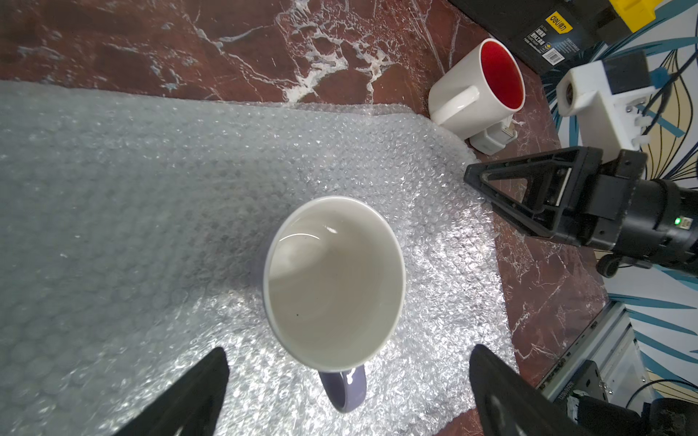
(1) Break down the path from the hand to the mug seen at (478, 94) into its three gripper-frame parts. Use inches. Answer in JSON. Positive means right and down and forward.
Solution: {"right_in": 5.6, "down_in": -3.1, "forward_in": 9.0}
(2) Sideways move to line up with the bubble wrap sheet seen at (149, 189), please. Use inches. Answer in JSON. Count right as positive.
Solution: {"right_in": -5.5}
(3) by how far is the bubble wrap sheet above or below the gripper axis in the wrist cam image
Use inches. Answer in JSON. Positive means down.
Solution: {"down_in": -1.0}
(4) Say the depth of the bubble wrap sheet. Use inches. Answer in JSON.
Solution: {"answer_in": 6.8}
